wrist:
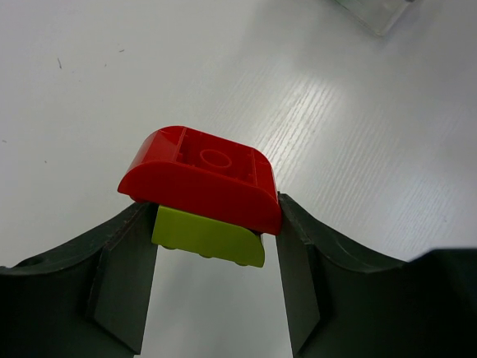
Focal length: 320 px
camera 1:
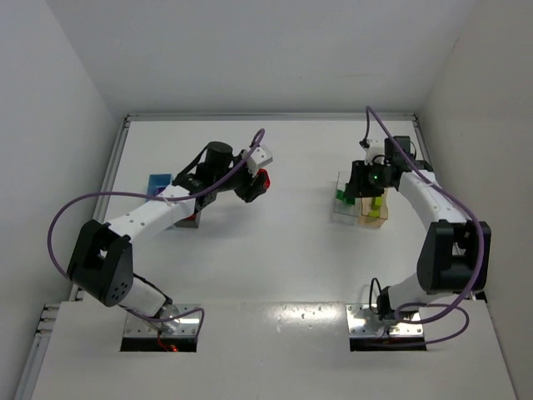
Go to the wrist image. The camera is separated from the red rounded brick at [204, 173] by 11.5 cm.
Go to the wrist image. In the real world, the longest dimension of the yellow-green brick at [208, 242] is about 4.6 cm.
